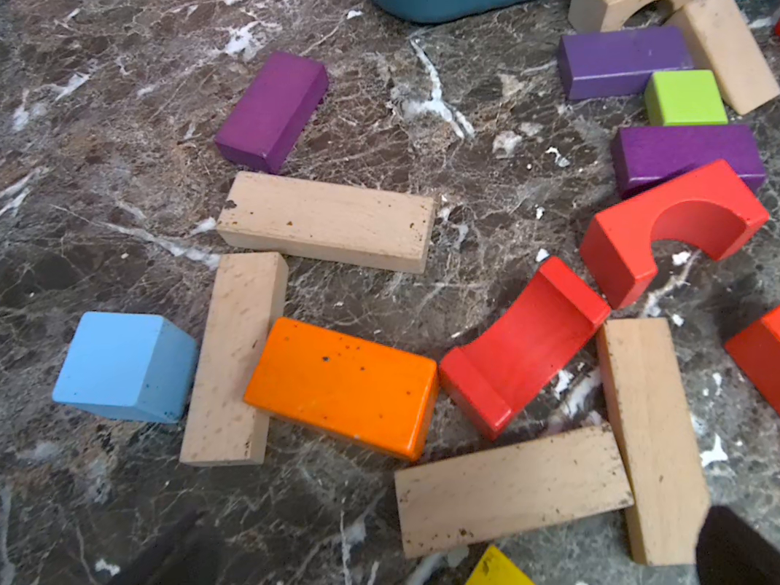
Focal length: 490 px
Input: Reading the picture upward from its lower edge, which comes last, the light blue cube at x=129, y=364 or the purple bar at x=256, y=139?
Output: the purple bar
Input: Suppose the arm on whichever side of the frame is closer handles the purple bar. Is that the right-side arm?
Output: no
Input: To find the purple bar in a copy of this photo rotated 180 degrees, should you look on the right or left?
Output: right
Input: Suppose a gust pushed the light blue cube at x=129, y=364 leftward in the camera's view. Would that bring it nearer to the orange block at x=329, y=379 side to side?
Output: no
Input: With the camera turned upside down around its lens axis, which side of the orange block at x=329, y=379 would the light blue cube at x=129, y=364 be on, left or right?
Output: right
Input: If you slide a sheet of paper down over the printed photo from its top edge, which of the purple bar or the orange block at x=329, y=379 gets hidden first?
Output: the purple bar
